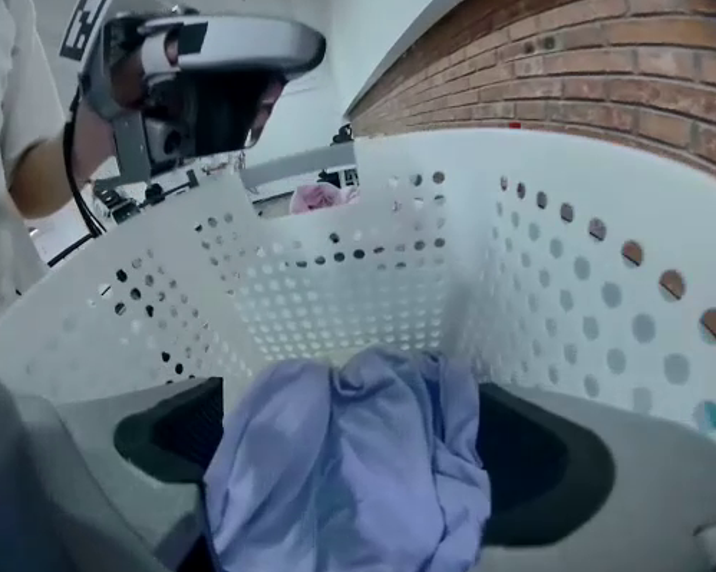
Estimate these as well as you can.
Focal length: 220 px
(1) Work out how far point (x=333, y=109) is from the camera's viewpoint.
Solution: 119.3 inches
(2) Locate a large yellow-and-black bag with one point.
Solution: This photo doesn't show any large yellow-and-black bag.
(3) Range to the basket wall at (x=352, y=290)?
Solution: 6.9 inches
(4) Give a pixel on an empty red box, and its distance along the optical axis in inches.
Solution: I can't answer that: there isn't an empty red box in the photo.
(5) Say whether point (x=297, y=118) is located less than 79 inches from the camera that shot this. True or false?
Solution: false
